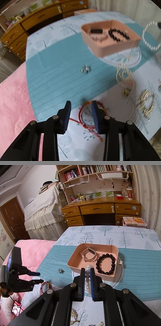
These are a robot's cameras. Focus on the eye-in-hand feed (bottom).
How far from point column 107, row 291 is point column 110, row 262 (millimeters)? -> Approximately 237 mm.
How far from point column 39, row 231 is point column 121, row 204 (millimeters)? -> Approximately 1763 mm.
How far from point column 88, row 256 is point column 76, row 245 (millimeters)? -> Approximately 116 mm.
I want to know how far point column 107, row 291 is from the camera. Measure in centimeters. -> Approximately 5.9 cm.
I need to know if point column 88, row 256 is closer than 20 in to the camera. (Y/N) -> Y.
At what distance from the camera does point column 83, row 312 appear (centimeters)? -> Approximately 17.0 cm.
